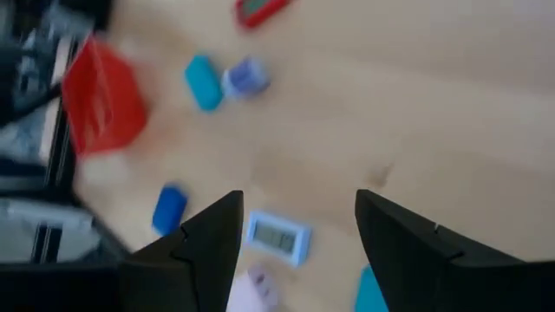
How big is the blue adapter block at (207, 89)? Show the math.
Real size ≈ 6.6 cm
Edges: (192, 60), (217, 107)
Apparent size = sqrt((217 - 192)^2 + (107 - 60)^2) = 53 px
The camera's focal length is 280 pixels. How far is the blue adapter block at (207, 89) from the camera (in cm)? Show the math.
Distance = focal length * real size / apparent size = 280 * 6.6 / 53 = 34.9 cm
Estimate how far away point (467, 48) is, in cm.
19.8
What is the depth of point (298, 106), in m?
0.27
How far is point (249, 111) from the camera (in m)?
0.31
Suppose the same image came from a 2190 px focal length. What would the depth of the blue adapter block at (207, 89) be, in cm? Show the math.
Distance = focal length * real size / apparent size = 2190 * 6.6 / 53 = 272.7 cm
